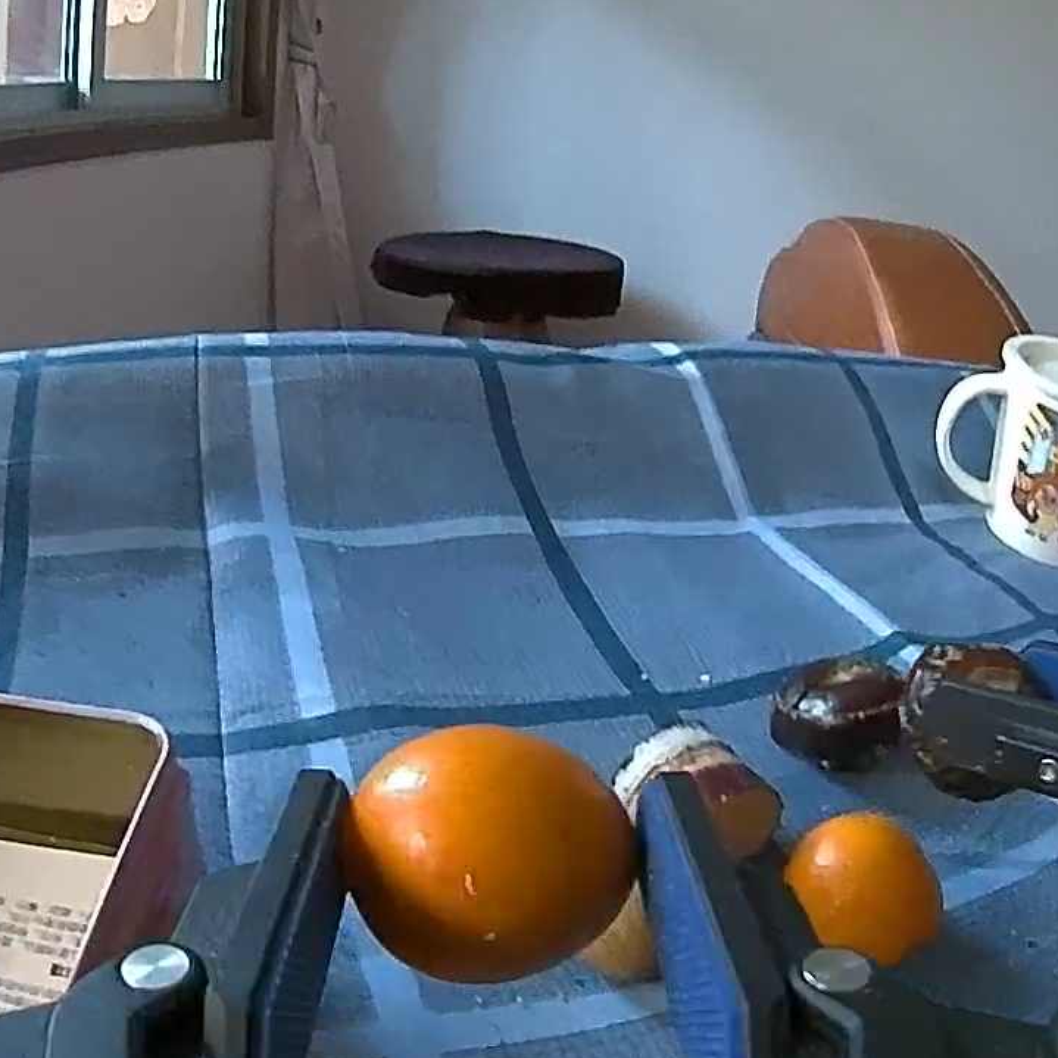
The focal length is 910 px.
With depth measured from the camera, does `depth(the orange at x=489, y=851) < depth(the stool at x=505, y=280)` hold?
Yes.
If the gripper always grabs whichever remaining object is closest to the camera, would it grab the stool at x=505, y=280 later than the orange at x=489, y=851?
Yes.
